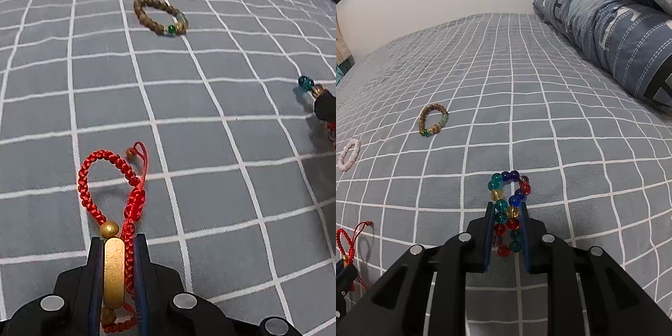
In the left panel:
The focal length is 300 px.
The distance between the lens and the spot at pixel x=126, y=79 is 20.5 centimeters.
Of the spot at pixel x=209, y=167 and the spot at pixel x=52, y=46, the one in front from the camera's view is the spot at pixel x=209, y=167.
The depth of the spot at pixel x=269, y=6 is 32.2 centimeters.
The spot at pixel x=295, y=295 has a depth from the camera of 14.7 centimeters.
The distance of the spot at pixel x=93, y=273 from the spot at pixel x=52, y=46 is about 20.0 centimeters.
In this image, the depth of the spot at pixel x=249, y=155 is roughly 18.9 centimeters.
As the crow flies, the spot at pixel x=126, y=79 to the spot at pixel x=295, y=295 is 17.9 centimeters.
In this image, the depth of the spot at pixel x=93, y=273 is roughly 8.7 centimeters.
